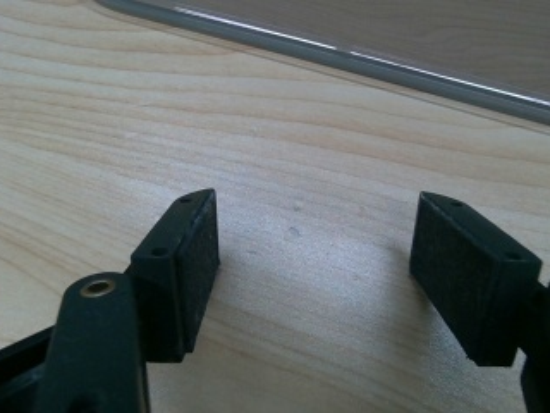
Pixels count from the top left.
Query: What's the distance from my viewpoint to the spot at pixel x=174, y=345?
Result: 0.069 m
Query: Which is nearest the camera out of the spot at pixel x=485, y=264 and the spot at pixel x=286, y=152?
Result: the spot at pixel x=485, y=264
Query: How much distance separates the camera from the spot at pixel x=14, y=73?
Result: 0.147 m
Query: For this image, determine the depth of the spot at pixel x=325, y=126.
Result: 0.130 m
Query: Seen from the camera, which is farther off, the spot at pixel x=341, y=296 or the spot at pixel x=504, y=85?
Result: the spot at pixel x=504, y=85
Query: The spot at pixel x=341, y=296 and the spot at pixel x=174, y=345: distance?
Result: 0.048 m
